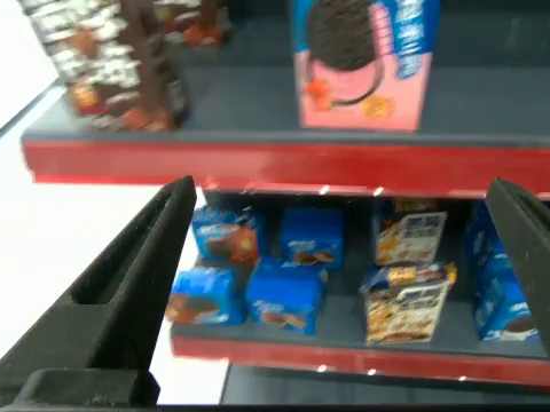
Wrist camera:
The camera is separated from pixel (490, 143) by 28 cm.
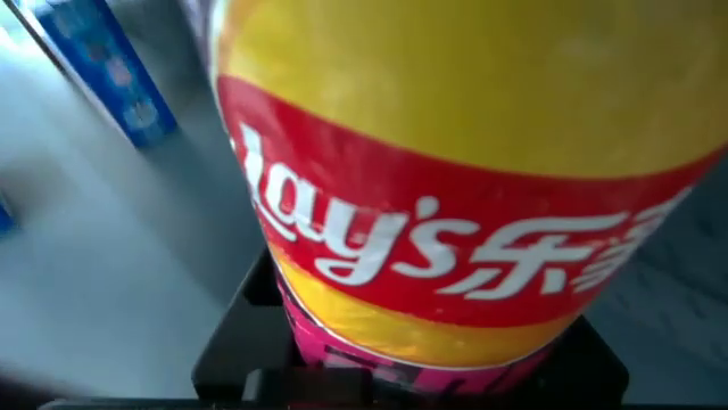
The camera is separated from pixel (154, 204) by 34 cm.
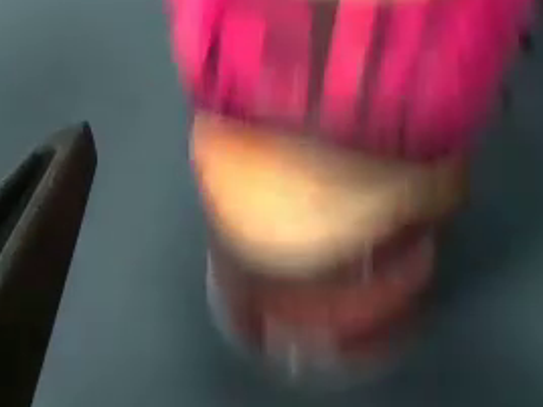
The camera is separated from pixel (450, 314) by 21 cm.
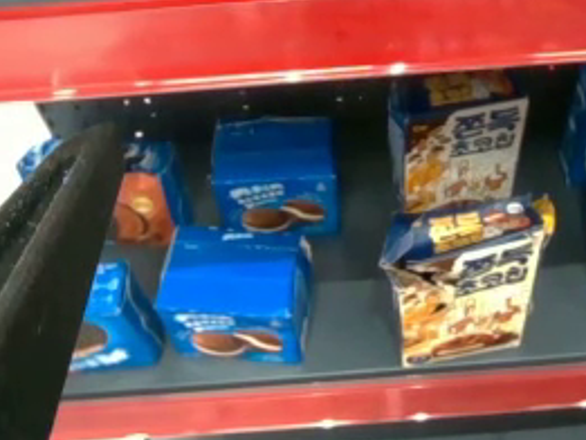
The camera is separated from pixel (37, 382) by 10 cm.
